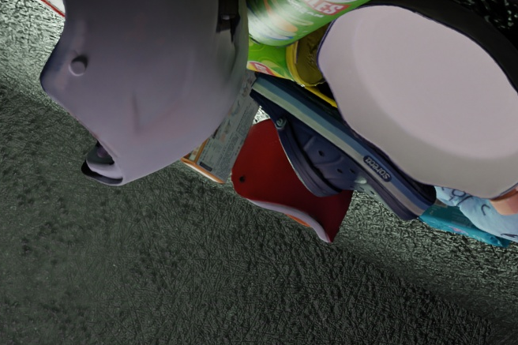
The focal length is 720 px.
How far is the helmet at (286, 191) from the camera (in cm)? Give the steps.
Opposite edges: (240, 149), (348, 207)
Real size across the view: about 18.8 cm
Size in the image = sqrt((348 - 240)^2 + (207 - 149)^2) = 123 px
Depth = focal length * real size / size in the image = 720 * 18.8 / 123 = 110.0 cm
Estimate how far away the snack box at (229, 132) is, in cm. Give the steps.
Opposite edges: (253, 72), (185, 164)
Real size across the view: about 14.6 cm
Size in the image = sqrt((253 - 185)^2 + (164 - 72)^2) = 114 px
Depth = focal length * real size / size in the image = 720 * 14.6 / 114 = 92.2 cm
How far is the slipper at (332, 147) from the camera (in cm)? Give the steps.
Opposite edges: (252, 87), (418, 218)
Real size across the view: about 22.5 cm
Size in the image = sqrt((418 - 252)^2 + (218 - 87)^2) = 211 px
Depth = focal length * real size / size in the image = 720 * 22.5 / 211 = 76.8 cm
